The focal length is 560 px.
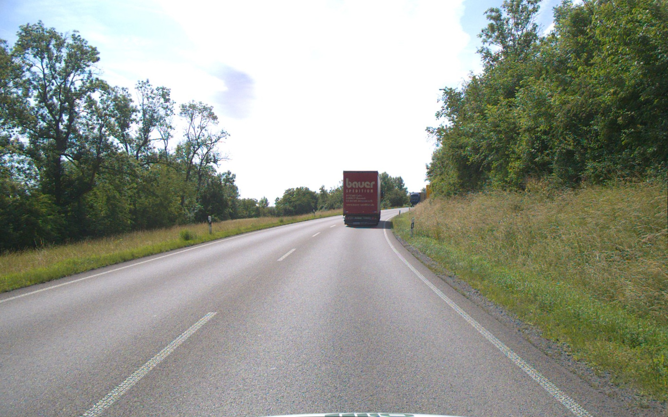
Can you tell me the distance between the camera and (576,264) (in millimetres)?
10383

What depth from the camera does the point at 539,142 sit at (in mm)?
20896

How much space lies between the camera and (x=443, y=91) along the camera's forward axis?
61.1 m

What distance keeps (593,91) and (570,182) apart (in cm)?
326

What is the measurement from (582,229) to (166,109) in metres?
74.2

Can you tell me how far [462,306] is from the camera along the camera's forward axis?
880 centimetres

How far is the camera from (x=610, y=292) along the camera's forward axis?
887 centimetres

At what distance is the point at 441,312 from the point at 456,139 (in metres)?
29.5

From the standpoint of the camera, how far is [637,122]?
1434 cm

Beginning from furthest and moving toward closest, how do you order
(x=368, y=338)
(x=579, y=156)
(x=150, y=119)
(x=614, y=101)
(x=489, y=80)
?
1. (x=150, y=119)
2. (x=489, y=80)
3. (x=579, y=156)
4. (x=614, y=101)
5. (x=368, y=338)

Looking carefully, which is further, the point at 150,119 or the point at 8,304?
the point at 150,119

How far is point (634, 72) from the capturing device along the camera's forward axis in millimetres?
13068

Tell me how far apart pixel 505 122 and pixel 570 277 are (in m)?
16.8

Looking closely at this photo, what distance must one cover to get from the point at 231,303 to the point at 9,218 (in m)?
39.7

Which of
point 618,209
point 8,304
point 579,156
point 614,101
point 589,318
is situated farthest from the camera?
point 579,156

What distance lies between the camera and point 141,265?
14640 millimetres

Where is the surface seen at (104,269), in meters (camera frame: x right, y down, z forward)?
(-5.83, 1.52, 13.91)

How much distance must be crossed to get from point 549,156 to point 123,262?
14469mm

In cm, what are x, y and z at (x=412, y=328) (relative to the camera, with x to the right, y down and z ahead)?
(94, 151, 722)

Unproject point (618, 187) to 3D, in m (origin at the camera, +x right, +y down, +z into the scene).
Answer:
(6.71, -0.39, 13.54)

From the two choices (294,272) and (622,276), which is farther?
(294,272)

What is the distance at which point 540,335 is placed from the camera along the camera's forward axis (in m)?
6.92

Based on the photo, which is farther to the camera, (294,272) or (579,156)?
(579,156)
